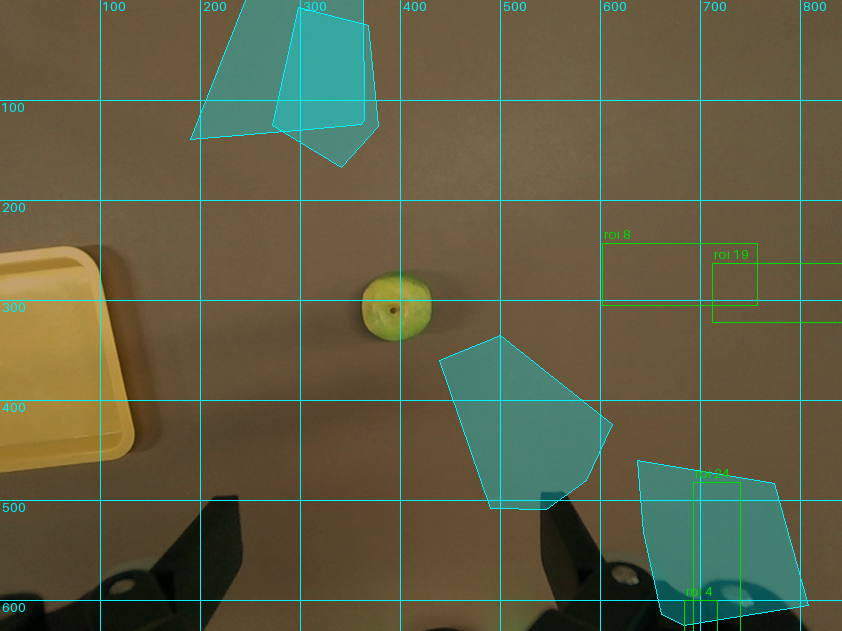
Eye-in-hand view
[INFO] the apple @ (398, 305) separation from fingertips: 39.4 centimetres.
